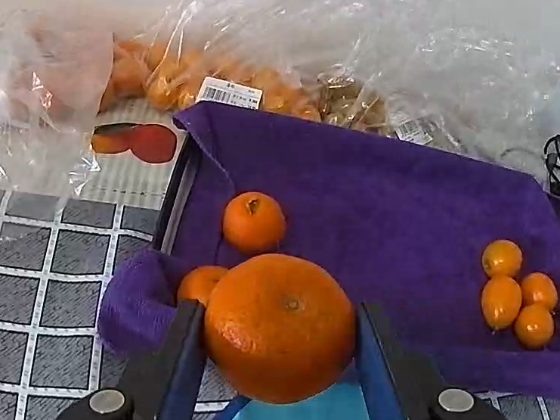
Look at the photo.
Would a block dropped immediately to the image-right of the tangerine at (503, 295) crowd the space between the tangerine at (503, 295) and the orange at (280, 318)? No.
Which of the tangerine at (503, 295) or the orange at (280, 318) could be slid left, as the camera sees it, without getting any closer to the other? The orange.
